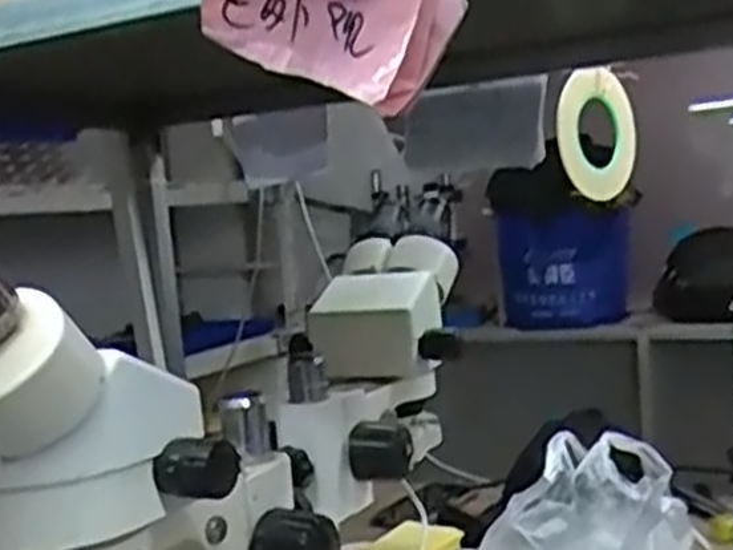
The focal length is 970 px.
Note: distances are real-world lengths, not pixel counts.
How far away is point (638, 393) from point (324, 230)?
947 millimetres

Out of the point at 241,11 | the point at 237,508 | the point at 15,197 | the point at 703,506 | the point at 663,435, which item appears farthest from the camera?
the point at 663,435

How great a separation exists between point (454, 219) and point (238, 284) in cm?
60.7

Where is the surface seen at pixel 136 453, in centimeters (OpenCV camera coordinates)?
(-11.8, 9.1, 50.0)

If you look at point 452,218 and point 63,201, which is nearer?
point 63,201

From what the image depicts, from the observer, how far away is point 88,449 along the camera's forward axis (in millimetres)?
477

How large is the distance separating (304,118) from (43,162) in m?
1.020

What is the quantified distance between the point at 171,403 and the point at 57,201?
1.471 meters

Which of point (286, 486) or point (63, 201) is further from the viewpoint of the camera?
point (63, 201)

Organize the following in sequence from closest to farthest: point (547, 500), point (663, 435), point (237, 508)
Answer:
point (237, 508)
point (547, 500)
point (663, 435)

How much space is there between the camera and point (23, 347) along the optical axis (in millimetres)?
451

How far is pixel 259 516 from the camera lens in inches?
24.99

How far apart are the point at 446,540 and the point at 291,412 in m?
0.314

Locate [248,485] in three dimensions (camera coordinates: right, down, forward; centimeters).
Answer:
(-7.6, 13.5, 62.7)

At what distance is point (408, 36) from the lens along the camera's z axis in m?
0.440

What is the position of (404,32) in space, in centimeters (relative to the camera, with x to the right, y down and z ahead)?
(1.7, -11.0, 44.0)

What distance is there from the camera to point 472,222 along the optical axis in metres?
2.485

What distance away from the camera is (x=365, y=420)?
2.815ft

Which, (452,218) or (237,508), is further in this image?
(452,218)

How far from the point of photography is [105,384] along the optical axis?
478mm

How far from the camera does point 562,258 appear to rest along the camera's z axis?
2218 mm

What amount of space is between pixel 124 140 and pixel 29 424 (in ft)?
2.166

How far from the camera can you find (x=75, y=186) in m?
1.911
